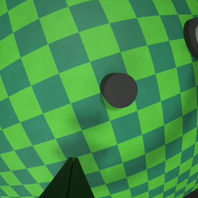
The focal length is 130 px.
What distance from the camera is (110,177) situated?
242 millimetres

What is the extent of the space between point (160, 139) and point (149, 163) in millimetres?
63

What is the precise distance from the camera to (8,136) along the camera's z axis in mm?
196

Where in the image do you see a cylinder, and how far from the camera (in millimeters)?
[118,89], 160 millimeters

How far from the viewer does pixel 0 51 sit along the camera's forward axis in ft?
0.535

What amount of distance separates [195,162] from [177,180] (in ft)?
0.255

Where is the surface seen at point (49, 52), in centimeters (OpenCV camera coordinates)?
(-7.4, -7.3, 17.8)

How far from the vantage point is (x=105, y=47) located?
0.612ft

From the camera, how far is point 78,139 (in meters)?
0.213

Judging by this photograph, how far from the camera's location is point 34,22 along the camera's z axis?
0.533ft

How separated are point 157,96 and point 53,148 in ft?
0.691

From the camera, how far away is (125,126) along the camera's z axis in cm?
21.8

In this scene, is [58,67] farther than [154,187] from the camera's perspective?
No

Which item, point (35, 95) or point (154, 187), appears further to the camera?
point (154, 187)

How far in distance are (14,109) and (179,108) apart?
1.026 ft

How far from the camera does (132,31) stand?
185 millimetres

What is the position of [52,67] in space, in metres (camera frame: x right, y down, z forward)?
(-0.070, -0.050, 0.183)
